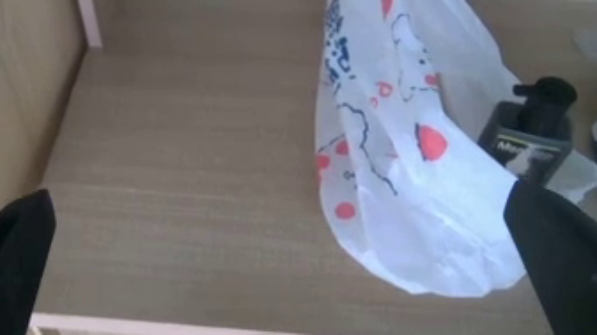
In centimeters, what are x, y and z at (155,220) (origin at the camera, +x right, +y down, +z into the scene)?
(-12.1, 4.5, 48.4)

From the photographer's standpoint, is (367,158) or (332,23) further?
(332,23)

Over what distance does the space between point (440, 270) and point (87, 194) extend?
11.50 inches

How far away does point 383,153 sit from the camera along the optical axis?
46.3 cm

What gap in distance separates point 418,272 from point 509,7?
41.2 centimetres

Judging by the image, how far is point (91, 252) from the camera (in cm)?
45.6

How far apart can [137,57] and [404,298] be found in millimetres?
358

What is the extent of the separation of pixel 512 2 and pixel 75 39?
1.601 feet

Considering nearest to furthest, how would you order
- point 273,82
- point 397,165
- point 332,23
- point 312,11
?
point 397,165 → point 332,23 → point 273,82 → point 312,11

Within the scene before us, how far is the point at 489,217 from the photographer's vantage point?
1.369ft

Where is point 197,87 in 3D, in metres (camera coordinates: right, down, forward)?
(-0.102, -0.078, 0.591)

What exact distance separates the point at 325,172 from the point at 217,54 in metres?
0.207

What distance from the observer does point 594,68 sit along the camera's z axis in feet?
2.207

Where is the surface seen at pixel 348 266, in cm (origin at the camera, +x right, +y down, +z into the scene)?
(3.8, 8.0, 47.7)

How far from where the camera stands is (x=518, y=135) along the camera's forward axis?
1.536 feet

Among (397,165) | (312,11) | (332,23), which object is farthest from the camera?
(312,11)

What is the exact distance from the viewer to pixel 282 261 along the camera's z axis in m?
0.474

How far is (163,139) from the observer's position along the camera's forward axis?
0.542 metres

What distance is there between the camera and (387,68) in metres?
0.460

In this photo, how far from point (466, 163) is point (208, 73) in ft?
0.972

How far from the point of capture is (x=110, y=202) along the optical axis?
490mm
